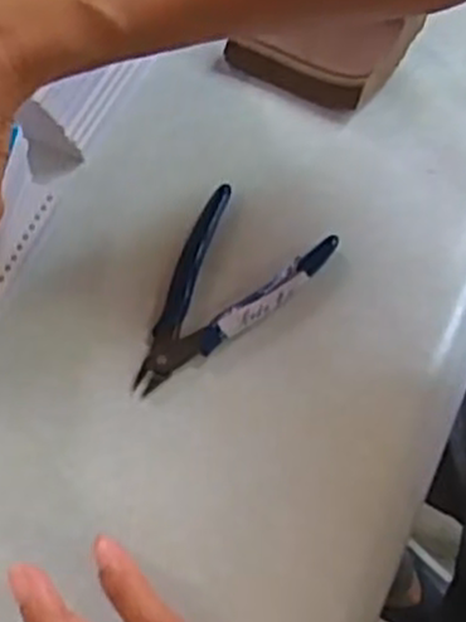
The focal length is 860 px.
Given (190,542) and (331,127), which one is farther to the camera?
(331,127)

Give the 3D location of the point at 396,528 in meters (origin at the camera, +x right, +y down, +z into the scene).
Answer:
(0.076, 0.101, 0.401)

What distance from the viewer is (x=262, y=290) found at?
1.432 feet

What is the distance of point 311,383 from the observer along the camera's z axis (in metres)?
0.426

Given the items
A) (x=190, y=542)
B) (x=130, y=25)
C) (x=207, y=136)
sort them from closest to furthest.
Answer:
(x=130, y=25), (x=190, y=542), (x=207, y=136)

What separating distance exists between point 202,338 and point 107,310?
5.1 cm

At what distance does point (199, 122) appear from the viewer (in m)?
0.494

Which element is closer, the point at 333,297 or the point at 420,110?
the point at 333,297

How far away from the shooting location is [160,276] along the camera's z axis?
45.3 cm

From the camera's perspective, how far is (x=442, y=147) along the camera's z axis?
0.484 meters

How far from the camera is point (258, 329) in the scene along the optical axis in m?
0.436

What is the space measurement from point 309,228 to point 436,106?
0.109 m

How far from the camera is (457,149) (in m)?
0.483

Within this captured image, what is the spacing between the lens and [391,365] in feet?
1.424

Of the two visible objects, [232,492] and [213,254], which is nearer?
[232,492]

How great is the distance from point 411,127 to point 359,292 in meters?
0.109

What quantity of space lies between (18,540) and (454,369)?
0.750 ft

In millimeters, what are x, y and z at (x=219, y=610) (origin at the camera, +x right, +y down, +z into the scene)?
(-6, 132, 380)

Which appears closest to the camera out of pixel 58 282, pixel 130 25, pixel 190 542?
pixel 130 25

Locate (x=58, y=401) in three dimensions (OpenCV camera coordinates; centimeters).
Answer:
(-8.5, 4.4, 42.3)

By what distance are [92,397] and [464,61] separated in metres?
0.290

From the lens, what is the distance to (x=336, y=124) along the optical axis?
493mm

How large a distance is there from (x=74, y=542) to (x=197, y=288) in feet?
0.457
